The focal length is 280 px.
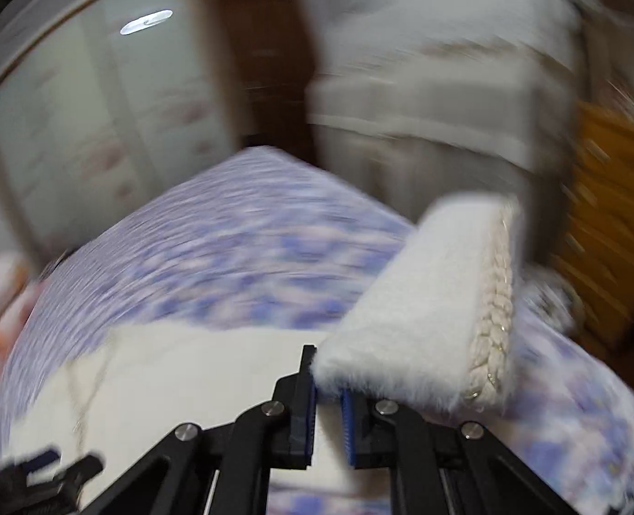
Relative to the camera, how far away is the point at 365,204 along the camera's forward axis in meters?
0.52

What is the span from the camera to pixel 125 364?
356 millimetres

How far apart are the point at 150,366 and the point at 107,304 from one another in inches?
13.86

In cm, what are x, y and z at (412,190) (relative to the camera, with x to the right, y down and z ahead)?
(37.6, -27.2, 105.3)

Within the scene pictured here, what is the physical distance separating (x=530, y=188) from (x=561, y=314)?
0.35 m

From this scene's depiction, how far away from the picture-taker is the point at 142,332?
40.2 cm

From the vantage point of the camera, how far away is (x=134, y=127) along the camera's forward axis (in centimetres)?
156.1

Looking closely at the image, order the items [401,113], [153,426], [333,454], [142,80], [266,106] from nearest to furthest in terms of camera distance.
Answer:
1. [333,454]
2. [153,426]
3. [401,113]
4. [142,80]
5. [266,106]

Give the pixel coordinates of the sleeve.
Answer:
(423, 294)

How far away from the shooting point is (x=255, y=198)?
737 millimetres

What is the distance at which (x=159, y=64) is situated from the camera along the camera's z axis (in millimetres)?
1409

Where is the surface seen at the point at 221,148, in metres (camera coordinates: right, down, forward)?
(-0.718, -0.821, 1.916)

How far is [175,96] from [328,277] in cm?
197.3

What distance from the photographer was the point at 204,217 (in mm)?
766

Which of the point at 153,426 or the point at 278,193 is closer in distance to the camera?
the point at 153,426

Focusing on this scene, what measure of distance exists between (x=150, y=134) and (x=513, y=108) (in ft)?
6.89

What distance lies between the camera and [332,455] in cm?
18.8

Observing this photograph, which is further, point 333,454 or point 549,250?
point 549,250
